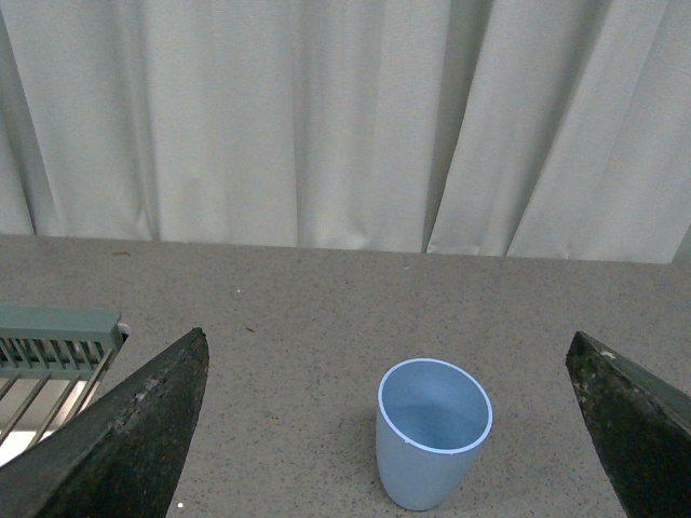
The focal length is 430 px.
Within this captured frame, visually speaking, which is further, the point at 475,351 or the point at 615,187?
the point at 615,187

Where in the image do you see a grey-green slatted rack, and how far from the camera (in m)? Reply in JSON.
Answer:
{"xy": [54, 343], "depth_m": 0.472}

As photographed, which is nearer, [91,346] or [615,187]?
[91,346]

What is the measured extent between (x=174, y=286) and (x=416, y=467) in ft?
1.310

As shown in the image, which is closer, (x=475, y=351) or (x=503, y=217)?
(x=475, y=351)

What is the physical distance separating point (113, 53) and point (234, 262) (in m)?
0.301

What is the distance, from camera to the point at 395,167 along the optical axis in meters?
0.581

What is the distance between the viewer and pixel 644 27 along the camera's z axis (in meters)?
0.484

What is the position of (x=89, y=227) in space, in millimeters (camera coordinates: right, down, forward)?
(-386, -58, 645)

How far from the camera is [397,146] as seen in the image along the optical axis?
0.564 m

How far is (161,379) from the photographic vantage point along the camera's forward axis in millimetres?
79

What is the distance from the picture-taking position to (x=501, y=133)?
0.555 metres

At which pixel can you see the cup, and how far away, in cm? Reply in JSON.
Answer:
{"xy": [432, 433], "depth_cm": 35.7}

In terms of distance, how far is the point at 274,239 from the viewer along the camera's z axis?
652 mm

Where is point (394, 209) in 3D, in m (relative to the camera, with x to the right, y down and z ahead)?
(0.071, -0.080, 0.618)

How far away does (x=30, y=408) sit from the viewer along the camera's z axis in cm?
44.4

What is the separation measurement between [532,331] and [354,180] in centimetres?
30.4

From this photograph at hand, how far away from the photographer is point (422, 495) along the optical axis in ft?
1.028

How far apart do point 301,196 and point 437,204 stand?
0.647 ft
